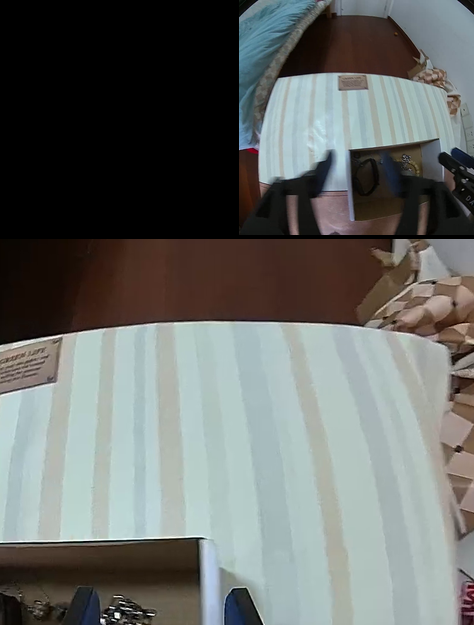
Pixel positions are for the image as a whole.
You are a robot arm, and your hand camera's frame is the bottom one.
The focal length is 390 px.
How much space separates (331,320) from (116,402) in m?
0.76

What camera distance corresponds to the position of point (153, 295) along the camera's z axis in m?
0.96

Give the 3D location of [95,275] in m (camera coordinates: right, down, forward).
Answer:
(-0.380, -0.465, 1.013)

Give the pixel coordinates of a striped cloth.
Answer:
[164, 437]

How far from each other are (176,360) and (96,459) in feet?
0.30

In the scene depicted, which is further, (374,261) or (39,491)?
(374,261)

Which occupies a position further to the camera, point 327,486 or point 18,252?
point 18,252

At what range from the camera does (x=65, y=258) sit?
107.6 centimetres

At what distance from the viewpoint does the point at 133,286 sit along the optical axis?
97.7 cm

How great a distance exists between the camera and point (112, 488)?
0.23m

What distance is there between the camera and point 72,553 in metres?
0.16

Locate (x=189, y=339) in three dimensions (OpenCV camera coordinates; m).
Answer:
(-0.033, -0.071, 0.290)

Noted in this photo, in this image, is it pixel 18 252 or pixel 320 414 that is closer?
pixel 320 414

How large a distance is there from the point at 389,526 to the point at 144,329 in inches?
8.94

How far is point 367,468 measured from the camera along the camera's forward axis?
23.8 cm

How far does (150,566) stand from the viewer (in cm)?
18.6

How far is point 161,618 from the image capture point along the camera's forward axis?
0.19 metres

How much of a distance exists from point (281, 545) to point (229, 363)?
13.1 cm
